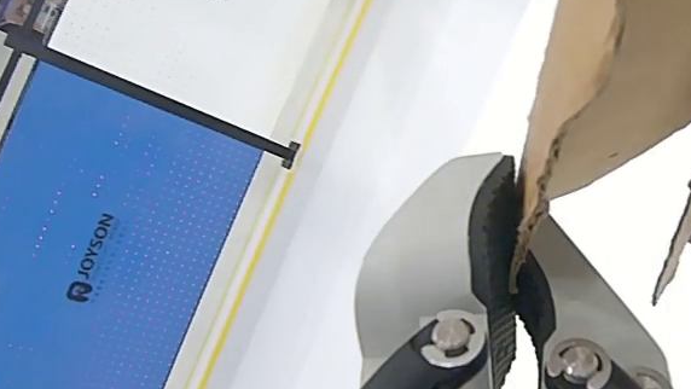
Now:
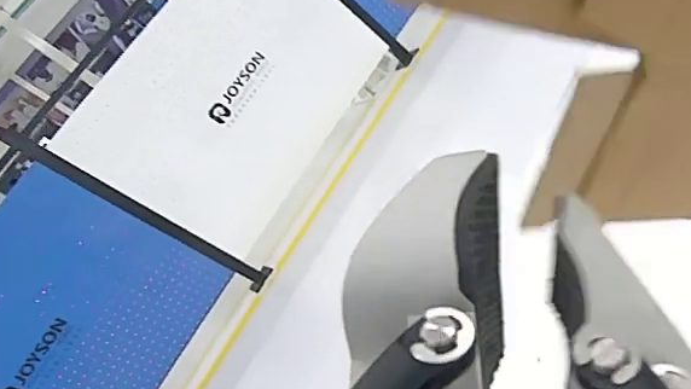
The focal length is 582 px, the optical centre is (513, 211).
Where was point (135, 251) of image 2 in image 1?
[163, 141]
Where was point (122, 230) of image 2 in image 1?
[145, 121]
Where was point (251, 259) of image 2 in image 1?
[277, 135]
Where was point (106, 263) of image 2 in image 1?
[138, 156]
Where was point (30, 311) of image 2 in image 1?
[77, 209]
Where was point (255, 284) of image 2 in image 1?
[285, 160]
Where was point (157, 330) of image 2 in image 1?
[201, 214]
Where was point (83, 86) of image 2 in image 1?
out of view
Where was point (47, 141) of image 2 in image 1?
[52, 39]
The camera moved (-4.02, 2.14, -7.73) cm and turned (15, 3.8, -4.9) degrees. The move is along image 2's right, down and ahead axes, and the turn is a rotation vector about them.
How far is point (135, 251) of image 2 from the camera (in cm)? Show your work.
Match in image 1: (163, 141)
Lens distortion: too large to triangulate
Depth by eye ≈ 237.4 cm
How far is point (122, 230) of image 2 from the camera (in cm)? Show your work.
Match in image 1: (145, 121)
Lens distortion: too large to triangulate
Depth by eye ≈ 234.3 cm
